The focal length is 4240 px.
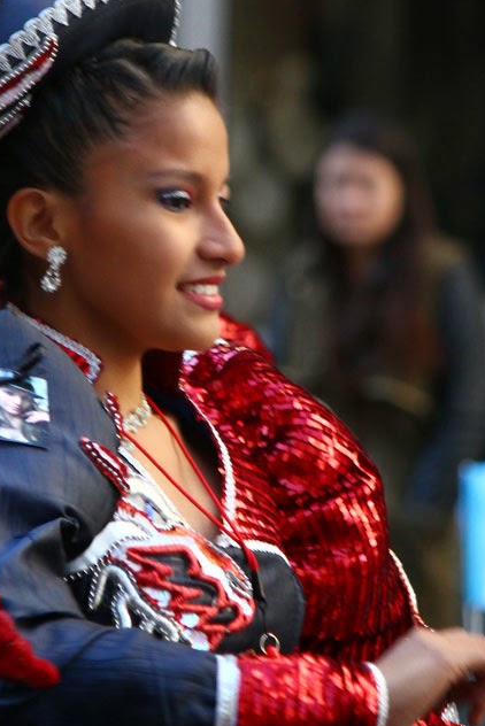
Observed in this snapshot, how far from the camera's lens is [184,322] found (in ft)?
14.3

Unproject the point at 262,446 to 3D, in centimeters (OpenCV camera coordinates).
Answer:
(2, 10, 490)

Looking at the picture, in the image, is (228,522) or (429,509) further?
(429,509)

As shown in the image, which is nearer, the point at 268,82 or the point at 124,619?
the point at 124,619

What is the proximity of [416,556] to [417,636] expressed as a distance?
248 inches

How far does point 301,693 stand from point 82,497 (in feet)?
1.08

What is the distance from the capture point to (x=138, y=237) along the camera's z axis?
14.2ft

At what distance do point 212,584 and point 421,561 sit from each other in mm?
6294

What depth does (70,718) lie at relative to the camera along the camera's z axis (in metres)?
3.71

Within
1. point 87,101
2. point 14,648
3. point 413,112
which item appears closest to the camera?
point 14,648

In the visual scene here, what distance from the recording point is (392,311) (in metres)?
11.5

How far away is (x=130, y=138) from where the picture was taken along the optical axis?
434 cm

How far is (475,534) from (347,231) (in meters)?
3.12

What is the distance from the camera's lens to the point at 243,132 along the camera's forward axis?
617 inches

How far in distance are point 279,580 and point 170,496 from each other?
148mm

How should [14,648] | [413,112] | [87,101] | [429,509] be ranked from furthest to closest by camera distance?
[413,112] > [429,509] > [87,101] > [14,648]

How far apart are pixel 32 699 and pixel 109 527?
0.53m

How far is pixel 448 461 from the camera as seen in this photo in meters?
11.5

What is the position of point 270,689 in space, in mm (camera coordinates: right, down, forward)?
(25, 293, 3802)

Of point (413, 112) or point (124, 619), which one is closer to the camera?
point (124, 619)

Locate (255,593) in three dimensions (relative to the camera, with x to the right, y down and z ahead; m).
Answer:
(0.01, 0.24, 4.41)

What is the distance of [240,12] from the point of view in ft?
51.5

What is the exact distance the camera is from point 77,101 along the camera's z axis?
4.34m
